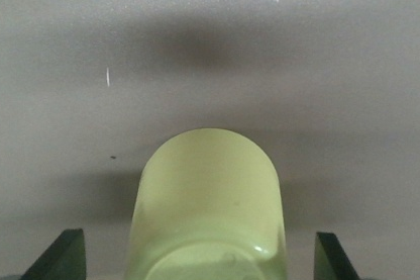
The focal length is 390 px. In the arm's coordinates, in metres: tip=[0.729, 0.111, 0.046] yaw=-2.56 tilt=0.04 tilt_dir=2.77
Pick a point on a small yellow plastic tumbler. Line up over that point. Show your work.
Small yellow plastic tumbler: at (207, 244)
Spot straight below the gripper: (204, 241)
Gap right in the picture: about 0.003 m
Gap up in the picture: about 0.019 m
Picture right, in the arm's axes = (cos(yaw), sin(yaw)) = (cos(-2.56), sin(-2.56)) = (-0.836, -0.549)
Picture up, in the arm's axes = (-sin(yaw), cos(yaw)) = (0.549, -0.836)
Move = gap right * picture right + gap up * picture up = 0.003 * (-0.836, -0.549) + 0.019 * (0.549, -0.836) = (0.008, -0.018) m
Goal = tip + move = (0.729, 0.111) + (0.008, -0.018) = (0.737, 0.093) m
Length of the move = sqrt(0.008^2 + (-0.018)^2) = 0.01970 m
Already lined up (within 0.02 m)? 0.01970 < 0.02, so yes
